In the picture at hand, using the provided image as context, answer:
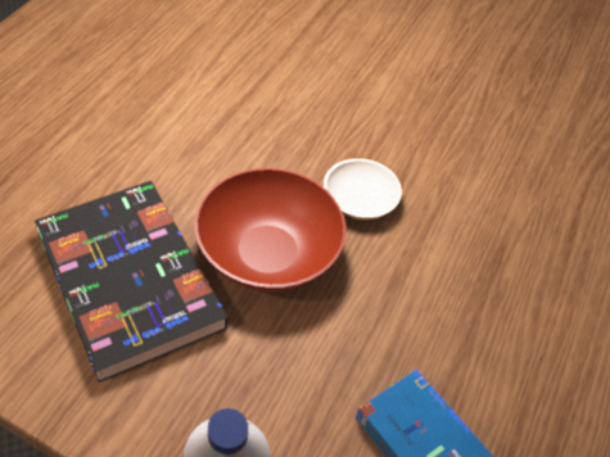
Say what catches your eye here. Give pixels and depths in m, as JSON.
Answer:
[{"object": "bowl", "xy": [364, 188], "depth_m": 0.944}, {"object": "book", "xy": [129, 279], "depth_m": 0.804}]

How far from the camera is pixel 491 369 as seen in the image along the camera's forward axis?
81.0cm

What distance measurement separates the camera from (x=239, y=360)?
2.578ft

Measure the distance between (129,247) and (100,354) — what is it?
0.14 metres

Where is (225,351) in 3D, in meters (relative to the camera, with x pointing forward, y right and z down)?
(0.790, -0.084, 0.129)

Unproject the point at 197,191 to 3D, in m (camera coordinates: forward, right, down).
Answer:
(0.920, -0.134, -0.045)

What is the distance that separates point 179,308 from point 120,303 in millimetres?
63

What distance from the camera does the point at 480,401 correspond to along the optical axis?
786mm

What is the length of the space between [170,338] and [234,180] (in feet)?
0.69

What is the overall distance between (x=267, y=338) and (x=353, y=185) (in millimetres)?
243

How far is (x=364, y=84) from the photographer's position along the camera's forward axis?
1.07m

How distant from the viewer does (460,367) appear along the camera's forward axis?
31.77 inches

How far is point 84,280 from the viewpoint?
0.80m

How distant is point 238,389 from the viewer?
76.5 centimetres

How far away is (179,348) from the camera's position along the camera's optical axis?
78.6 centimetres
